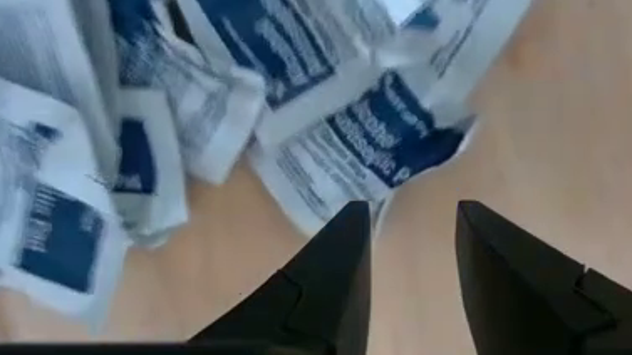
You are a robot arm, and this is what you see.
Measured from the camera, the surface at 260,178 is 13.0 centimeters away.
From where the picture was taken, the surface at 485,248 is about 8.4 centimeters away.
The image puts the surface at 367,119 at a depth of 11.4 centimeters.
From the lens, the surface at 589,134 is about 11.9 centimeters away.
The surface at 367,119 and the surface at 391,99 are 0.7 centimeters apart.
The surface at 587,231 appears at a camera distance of 12.4 centimeters.
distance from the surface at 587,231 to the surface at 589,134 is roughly 2.3 centimeters
